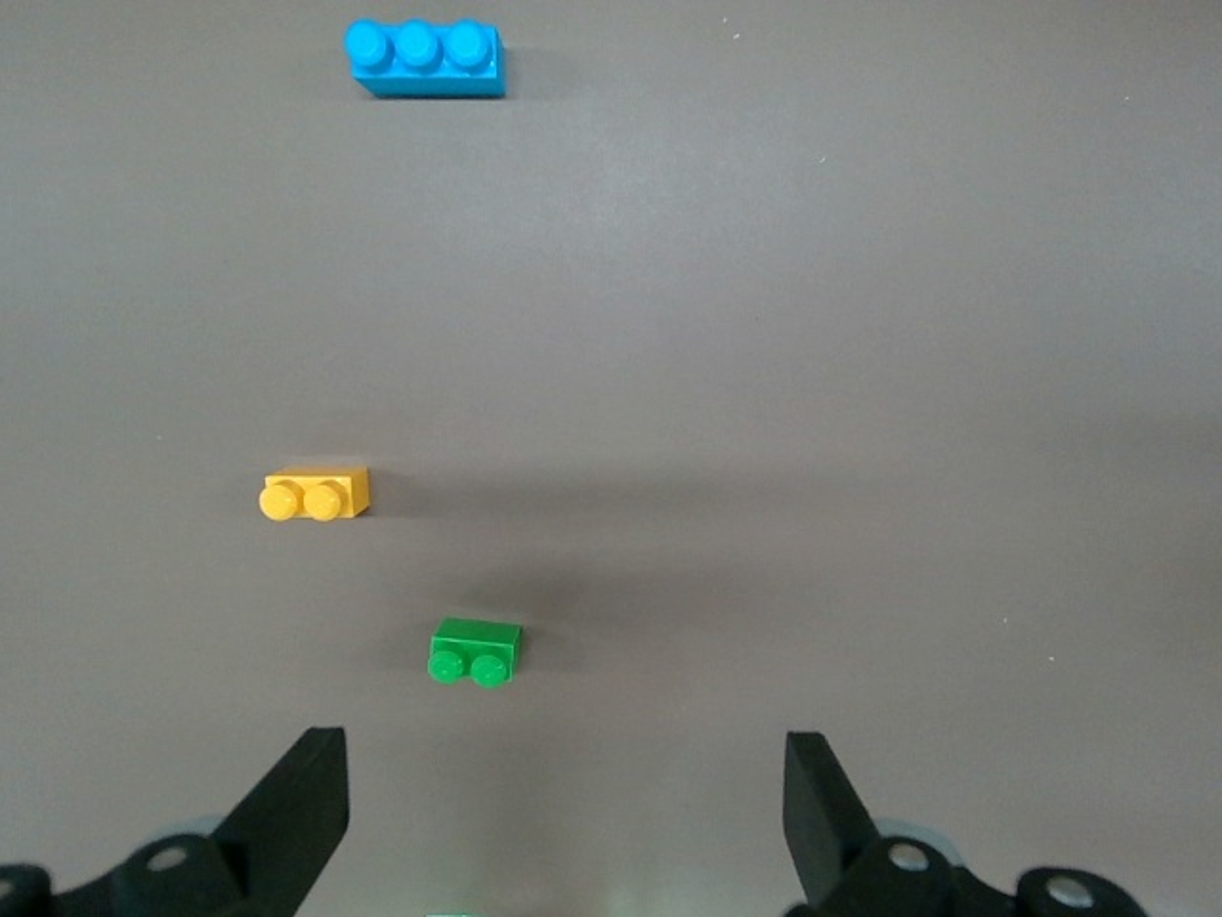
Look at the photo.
Operator: Using the small orange-yellow two-stud plastic block at x=325, y=495 as the origin, is the blue brick at x=417, y=58 up or down along the image's vertical axis?
A: down
B: up
Robot: B: up
Operator: is a 8cm opening between the fingers wide enough for the green two-stud plastic brick at x=478, y=650?
A: Yes
B: No
Robot: A: Yes
Operator: Tell me whether the green two-stud plastic brick at x=478, y=650 needs to go down or up in the image to reach the blue brick at x=417, y=58.
A: up
B: down
Robot: A: up
